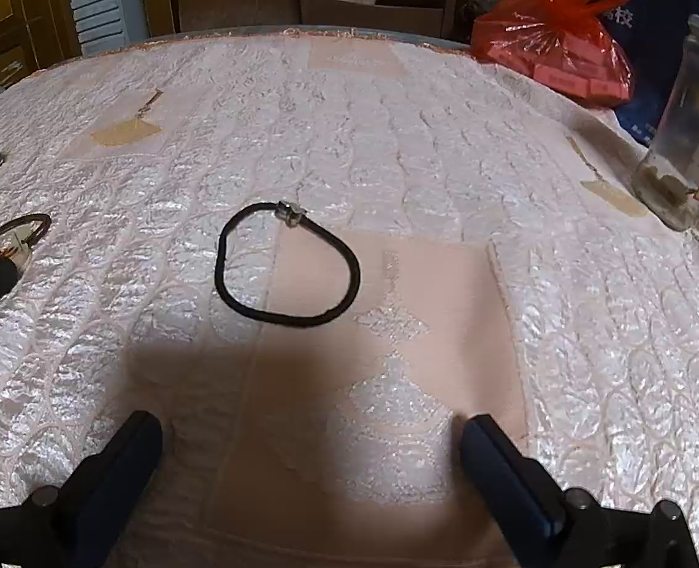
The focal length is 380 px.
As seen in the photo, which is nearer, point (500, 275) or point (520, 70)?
point (500, 275)

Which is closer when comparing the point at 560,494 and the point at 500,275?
the point at 560,494

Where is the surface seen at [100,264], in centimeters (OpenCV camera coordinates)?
(-11.6, -1.1, 14.8)

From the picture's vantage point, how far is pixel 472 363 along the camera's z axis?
130 millimetres

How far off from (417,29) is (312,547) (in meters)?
0.987

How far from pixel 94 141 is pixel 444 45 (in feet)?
1.641

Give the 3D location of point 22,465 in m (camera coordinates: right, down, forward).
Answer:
(-0.116, 0.063, 0.084)

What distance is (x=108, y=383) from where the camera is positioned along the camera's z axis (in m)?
0.111

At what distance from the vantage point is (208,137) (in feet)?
0.743

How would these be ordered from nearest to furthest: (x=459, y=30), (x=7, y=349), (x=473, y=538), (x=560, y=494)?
(x=560, y=494)
(x=473, y=538)
(x=7, y=349)
(x=459, y=30)

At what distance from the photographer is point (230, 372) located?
121mm

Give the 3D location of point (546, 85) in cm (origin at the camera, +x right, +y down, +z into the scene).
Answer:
(25.4, -25.2, 38.0)

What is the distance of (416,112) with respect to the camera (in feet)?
0.894

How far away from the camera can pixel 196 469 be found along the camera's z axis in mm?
97

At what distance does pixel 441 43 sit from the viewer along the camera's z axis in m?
0.492

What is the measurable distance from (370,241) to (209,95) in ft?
0.732

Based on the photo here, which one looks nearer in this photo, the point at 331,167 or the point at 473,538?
the point at 473,538

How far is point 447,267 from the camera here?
0.160m

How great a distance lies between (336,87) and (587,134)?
0.249 meters

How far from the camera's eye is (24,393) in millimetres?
102

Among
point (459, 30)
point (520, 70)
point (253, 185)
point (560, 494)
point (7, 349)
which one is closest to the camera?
point (560, 494)

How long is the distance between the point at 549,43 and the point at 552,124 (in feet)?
0.544

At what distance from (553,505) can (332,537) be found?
61mm
